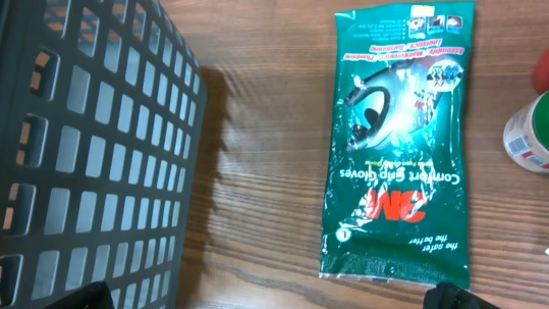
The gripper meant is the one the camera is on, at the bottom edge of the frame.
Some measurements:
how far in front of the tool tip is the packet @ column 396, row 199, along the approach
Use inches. 8.6 inches
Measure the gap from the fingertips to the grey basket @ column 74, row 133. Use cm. 16.7 centimeters
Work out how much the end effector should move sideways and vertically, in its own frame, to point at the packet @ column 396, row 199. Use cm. 12.3 centimeters right, 8.8 centimeters down
